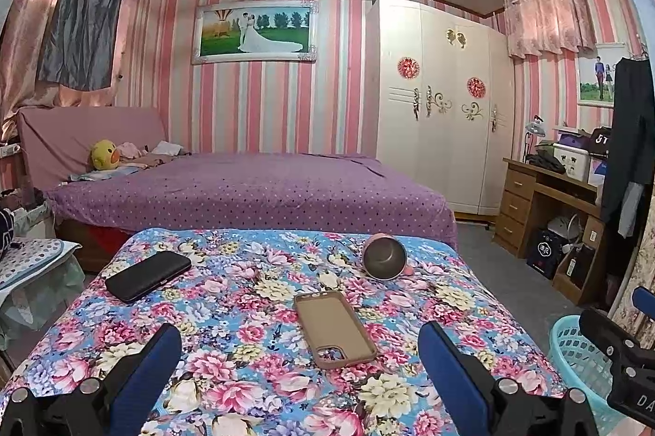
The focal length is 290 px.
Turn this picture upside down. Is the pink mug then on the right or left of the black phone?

Left.

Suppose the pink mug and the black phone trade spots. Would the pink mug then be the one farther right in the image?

No.

